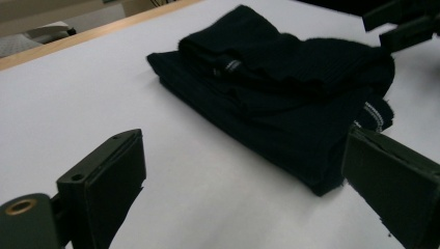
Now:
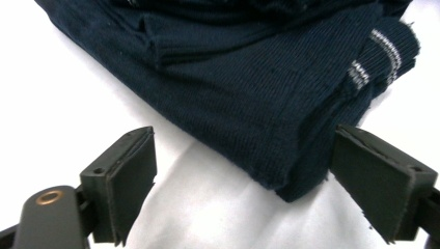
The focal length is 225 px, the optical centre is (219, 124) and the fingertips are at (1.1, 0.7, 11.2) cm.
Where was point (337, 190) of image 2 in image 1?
[351, 195]
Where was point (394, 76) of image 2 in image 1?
[380, 129]
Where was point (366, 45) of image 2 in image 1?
[361, 112]
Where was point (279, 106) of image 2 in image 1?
[317, 141]
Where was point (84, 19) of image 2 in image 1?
[194, 86]
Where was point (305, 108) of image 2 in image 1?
[331, 143]
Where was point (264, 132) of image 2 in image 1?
[310, 153]
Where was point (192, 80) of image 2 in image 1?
[268, 126]
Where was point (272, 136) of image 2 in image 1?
[314, 155]
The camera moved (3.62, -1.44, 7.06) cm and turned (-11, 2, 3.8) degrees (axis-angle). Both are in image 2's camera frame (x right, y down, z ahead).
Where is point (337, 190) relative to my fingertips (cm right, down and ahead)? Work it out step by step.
Match in image 1: (351, 195)
Lens distortion: small
Without the rotation = (351, 195) rotated by (11, -2, -3.8) degrees = (339, 141)
Parallax in y = 141 - 190 = -49 px
Pixels from centre = 141 - 124 = 17 px
Depth = (focal length · move down - pixels from centre · move ahead) / parallax = (225 · (-1.44) - 17 · 7.06) / (-49) = (-324 - 120.02) / (-49) = -444.02 / (-49) = 9.1 cm
Right of the camera = (x - centre x) · depth / focal length = (337 - 219) · 9.1 / 225 = 4.8 cm
Down from the camera = (y - centre y) · depth / focal length = (190 - 124) · 9.1 / 225 = 2.7 cm
From the fingertips = (right, down, depth) - fingertips = (4.8, 2.7, 9.1) - (1.1, 0.7, 11.2) = (3.7, 2.0, -2.1) cm
If I closed now, would that point be between the fingertips? maybe
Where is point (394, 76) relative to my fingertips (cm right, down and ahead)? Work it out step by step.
Match in image 1: (380, 129)
Lens distortion: small
Without the rotation = (380, 129) rotated by (11, -2, -3.8) degrees = (370, 75)
Parallax in x = 370 - 394 = -24 px
Pixels from centre = 370 - 219 = 151 px
Depth = (focal length · move right - pixels from centre · move ahead) / parallax = (225 · 3.62 - 151 · 7.06) / (-24) = (814.5 - 1066.06) / (-24) = -251.56 / (-24) = 10.5 cm
Right of the camera = (x - centre x) · depth / focal length = (394 - 219) · 10.5 / 225 = 8.2 cm
Down from the camera = (y - centre y) · depth / focal length = (76 - 124) · 10.5 / 225 = -2.2 cm
From the fingertips = (right, down, depth) - fingertips = (8.2, -2.2, 10.5) - (1.1, 0.7, 11.2) = (7.1, -2.9, -0.7) cm
If I closed now, would that point be between the fingertips? no
